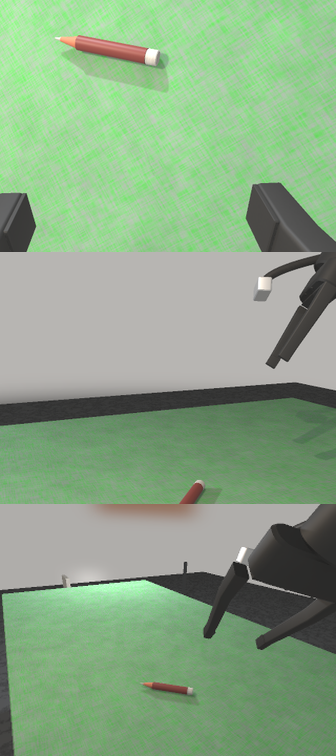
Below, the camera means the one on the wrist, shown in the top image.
(1) Depth to the spot at x=44, y=53, please.
Solution: approx. 347 mm
(2) the depth at the spot at x=125, y=117?
Solution: approx. 329 mm
(3) How far is the spot at x=44, y=53 to the marker seen at x=113, y=49?
Solution: approx. 102 mm
